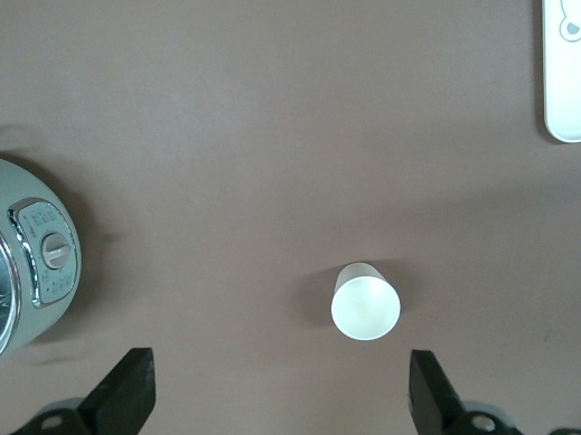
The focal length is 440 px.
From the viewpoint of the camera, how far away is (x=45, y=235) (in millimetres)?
484

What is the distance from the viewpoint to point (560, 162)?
517mm

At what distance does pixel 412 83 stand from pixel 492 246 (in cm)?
23.1

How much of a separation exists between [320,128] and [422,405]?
0.431m

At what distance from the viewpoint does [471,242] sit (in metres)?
0.546

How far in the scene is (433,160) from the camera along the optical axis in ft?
1.730

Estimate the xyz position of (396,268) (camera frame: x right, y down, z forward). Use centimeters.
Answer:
(13.9, 6.7, 56.0)

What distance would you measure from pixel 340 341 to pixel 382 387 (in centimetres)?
9.0

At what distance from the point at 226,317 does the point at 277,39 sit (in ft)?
1.183

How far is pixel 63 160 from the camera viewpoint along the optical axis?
0.558 meters

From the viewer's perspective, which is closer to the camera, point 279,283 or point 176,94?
point 176,94

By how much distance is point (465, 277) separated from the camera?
0.557m

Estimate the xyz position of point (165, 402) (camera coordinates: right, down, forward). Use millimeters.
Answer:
(-177, 261, 624)

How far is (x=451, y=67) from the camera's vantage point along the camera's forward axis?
50.3 centimetres

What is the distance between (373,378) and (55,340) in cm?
44.2

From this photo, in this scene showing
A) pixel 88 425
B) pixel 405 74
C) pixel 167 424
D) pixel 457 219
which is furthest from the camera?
pixel 167 424

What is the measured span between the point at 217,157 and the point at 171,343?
26.5 cm

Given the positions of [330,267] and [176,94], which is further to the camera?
[330,267]

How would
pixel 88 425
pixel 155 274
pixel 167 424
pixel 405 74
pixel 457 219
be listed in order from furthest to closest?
pixel 167 424
pixel 155 274
pixel 457 219
pixel 405 74
pixel 88 425

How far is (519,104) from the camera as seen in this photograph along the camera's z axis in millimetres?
506

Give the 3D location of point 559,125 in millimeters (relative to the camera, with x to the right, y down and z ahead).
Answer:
(324, -111, 504)

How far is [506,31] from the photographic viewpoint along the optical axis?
0.490 meters
